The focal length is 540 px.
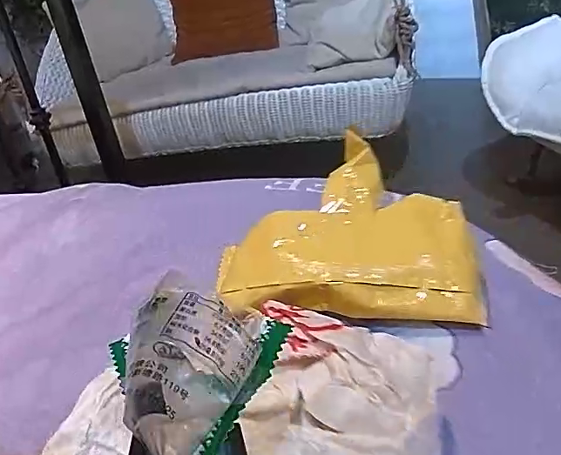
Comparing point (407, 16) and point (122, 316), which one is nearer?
point (122, 316)

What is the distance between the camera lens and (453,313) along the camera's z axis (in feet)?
0.826

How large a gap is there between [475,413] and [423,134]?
5.406ft

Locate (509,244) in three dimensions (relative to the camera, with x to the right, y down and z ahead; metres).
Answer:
(0.538, 0.024, 1.178)

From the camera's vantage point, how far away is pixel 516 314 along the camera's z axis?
0.263 metres

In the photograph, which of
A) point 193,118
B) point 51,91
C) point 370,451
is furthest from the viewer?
point 51,91

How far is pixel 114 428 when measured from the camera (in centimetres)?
19.1

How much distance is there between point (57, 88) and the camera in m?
1.647

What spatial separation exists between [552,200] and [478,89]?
98.4 centimetres

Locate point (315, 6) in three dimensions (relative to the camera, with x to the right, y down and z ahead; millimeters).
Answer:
(130, -690, 1576)

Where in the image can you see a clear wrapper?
(185, 376)

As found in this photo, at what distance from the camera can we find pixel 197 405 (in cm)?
10.9

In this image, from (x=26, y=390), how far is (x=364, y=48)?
1194mm

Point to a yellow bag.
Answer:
[360,263]

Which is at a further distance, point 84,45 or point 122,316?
point 84,45

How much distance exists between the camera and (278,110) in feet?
4.273

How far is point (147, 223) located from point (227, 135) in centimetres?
99.9

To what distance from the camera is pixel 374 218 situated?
0.884ft

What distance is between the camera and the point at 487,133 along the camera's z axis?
1.709 metres
